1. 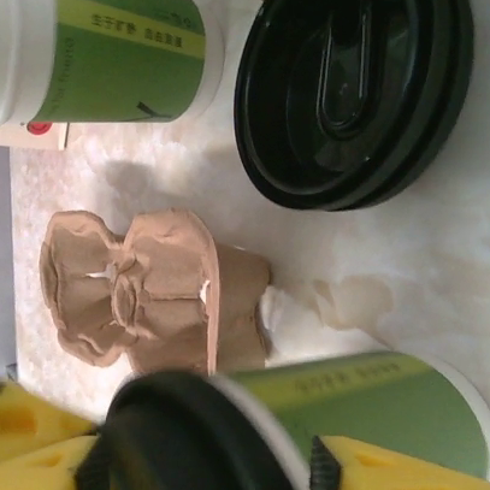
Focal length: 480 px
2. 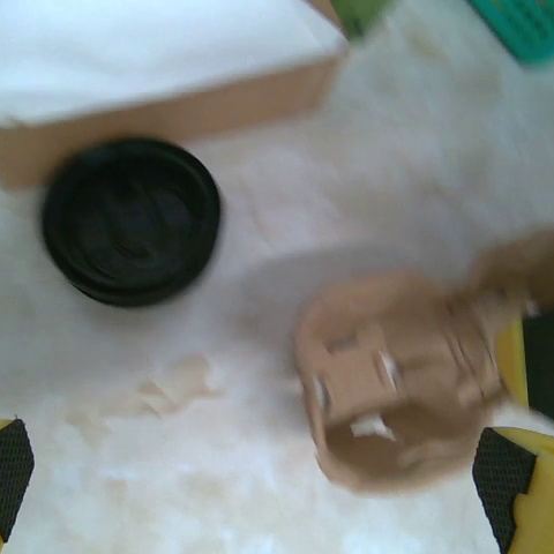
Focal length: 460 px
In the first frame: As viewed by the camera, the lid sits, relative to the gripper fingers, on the right.
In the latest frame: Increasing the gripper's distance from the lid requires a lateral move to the right.
